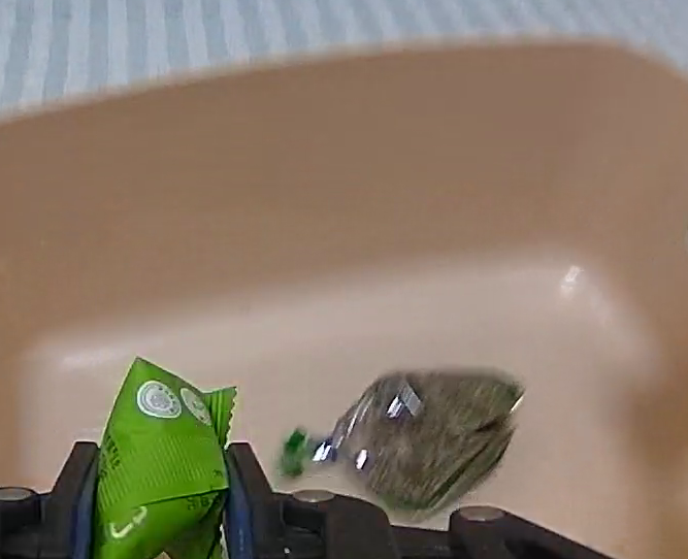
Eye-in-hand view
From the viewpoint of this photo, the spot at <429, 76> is 273 millimeters away.
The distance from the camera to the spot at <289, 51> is 447 millimeters.
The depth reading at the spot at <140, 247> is 280 millimeters.
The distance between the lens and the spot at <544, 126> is 302 millimeters.
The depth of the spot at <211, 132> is 258 millimeters.
